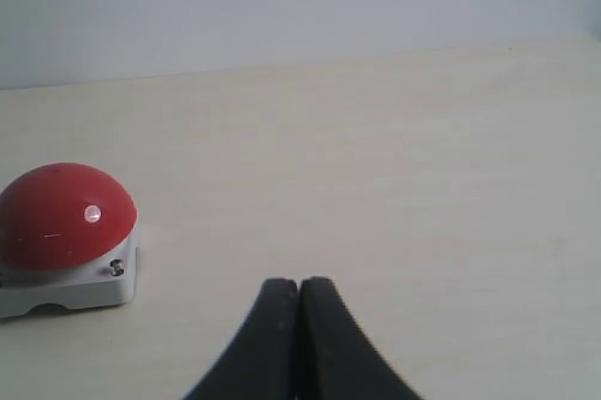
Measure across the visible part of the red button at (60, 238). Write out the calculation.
Actual size ≈ 9.2 cm
Endpoints: (52, 163), (68, 309)
Size in the image = √((68 − 52)² + (309 − 163)²) = 147 px
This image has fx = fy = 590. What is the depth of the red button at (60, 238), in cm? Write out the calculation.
Depth = focal length × actual size ÷ size in the image = 590 × 9.2 ÷ 147 = 36.9 cm
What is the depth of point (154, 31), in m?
0.66
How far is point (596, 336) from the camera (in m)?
0.35
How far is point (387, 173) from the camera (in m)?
0.50
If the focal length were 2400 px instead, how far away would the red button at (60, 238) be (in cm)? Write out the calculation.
Depth = focal length × actual size ÷ size in the image = 2400 × 9.2 ÷ 147 = 150.2 cm
